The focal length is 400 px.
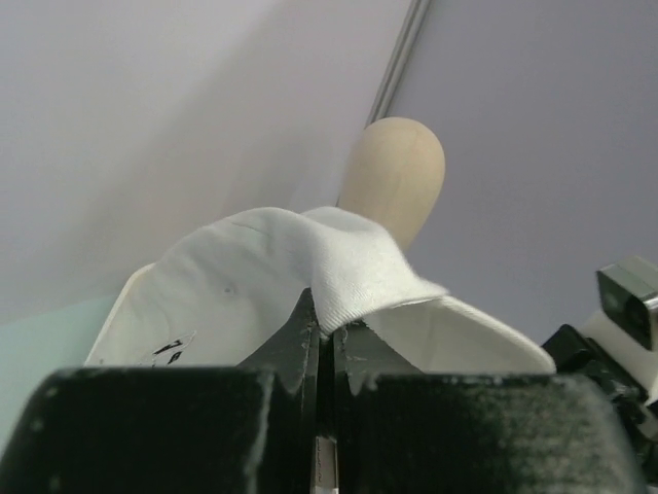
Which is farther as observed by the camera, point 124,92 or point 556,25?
point 556,25

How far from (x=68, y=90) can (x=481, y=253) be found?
733 mm

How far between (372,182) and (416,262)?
41.2cm

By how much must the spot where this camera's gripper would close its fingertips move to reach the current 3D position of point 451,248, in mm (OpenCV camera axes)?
(256, -21, 707)

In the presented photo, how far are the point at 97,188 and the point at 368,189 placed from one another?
15.91 inches

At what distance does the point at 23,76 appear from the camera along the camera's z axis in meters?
0.45

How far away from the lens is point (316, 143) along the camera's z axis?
2.791 feet

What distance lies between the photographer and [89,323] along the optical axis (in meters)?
0.69

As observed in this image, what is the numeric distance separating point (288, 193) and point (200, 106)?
31.5 cm

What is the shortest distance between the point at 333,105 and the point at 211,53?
29.3cm

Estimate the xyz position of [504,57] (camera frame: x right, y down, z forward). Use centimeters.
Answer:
(30.1, -33.8, 69.8)

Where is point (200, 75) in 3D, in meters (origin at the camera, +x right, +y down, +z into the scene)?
(-0.194, -0.257, 0.588)

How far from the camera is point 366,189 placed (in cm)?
56.9

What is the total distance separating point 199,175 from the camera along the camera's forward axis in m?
0.71

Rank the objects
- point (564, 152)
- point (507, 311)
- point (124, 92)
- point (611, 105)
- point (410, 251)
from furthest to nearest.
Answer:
point (410, 251) → point (507, 311) → point (564, 152) → point (611, 105) → point (124, 92)

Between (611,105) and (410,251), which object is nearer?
(611,105)

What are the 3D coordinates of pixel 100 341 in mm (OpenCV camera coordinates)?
(-347, 136, 594)

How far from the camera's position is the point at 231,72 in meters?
0.62

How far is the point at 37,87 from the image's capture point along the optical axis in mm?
468

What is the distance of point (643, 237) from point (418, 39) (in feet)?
1.78

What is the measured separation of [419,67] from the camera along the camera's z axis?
0.81 m

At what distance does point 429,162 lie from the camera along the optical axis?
569 millimetres

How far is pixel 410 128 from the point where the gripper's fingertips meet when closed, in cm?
48.1

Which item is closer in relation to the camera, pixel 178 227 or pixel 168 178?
pixel 168 178

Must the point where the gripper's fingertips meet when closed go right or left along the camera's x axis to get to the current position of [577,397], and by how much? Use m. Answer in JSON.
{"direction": "right", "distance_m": 0.022}

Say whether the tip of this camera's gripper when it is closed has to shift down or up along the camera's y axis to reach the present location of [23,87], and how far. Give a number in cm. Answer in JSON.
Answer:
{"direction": "up", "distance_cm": 20.5}

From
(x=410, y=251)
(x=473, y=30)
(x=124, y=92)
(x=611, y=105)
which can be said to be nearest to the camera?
(x=124, y=92)
